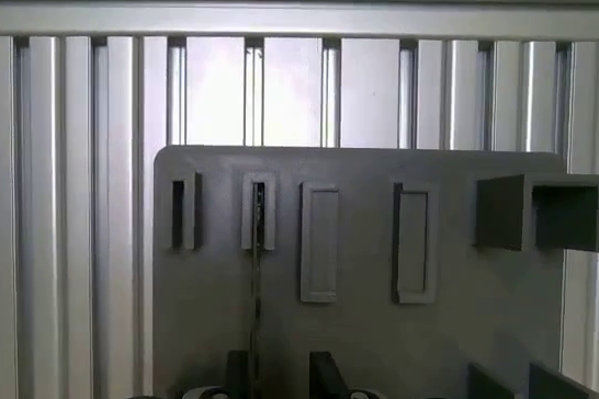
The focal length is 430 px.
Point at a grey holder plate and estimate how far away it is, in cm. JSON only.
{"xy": [377, 278], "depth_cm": 21.5}
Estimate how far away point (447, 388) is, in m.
0.218
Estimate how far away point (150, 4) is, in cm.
22.5
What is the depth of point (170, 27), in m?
0.219
